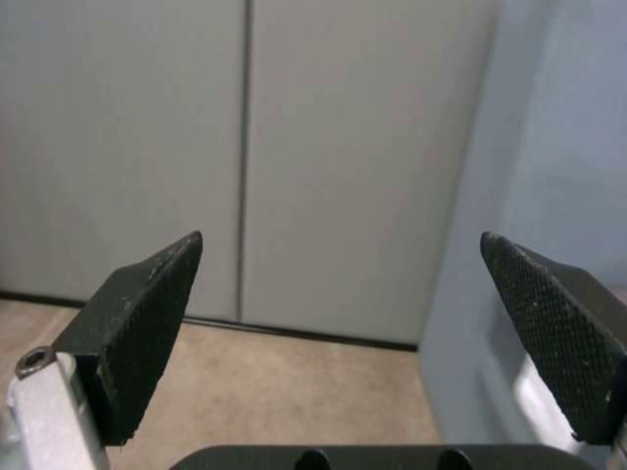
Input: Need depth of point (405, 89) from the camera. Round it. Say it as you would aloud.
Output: Fifty-six centimetres.
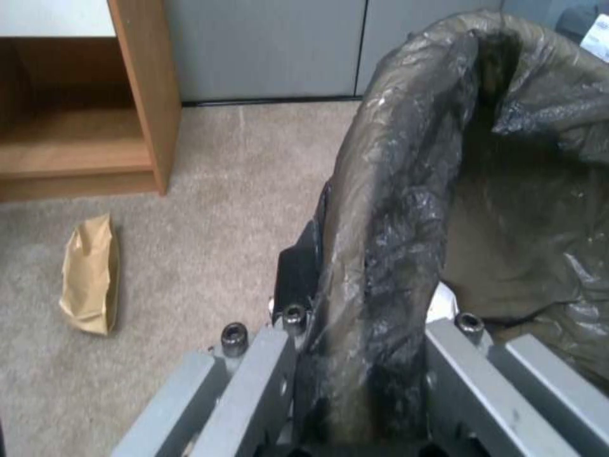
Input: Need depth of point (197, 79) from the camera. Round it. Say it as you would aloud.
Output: Ninety-eight centimetres.
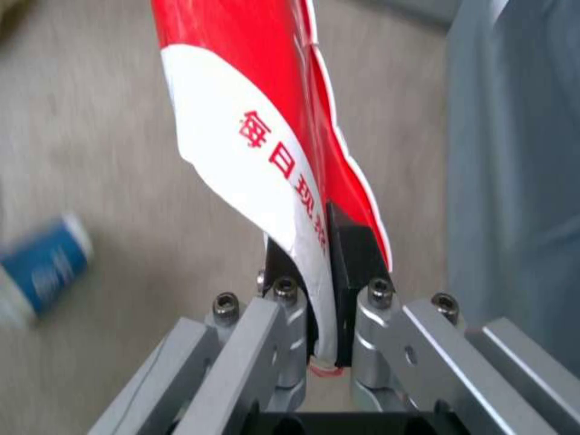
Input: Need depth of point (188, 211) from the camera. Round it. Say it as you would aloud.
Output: Fifty-eight centimetres.
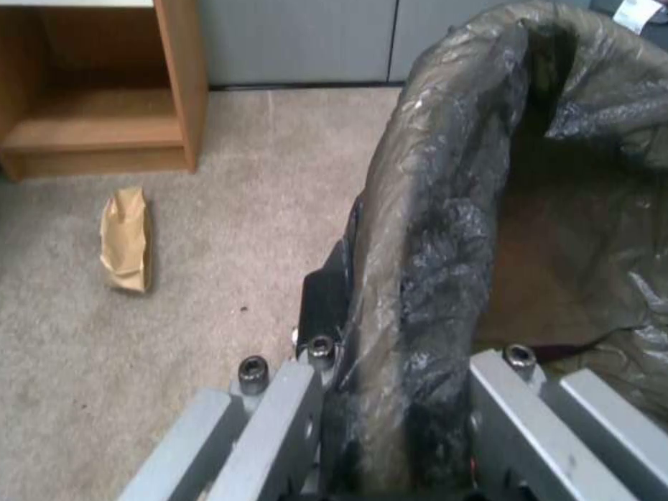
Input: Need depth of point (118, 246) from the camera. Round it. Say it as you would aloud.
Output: Sixty-nine centimetres.
